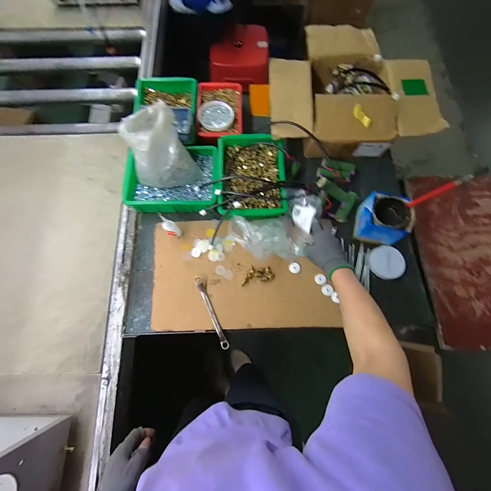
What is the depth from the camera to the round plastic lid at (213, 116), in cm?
71.5
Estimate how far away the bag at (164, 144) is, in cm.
59.0
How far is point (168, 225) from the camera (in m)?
0.597
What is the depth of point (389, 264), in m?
0.623
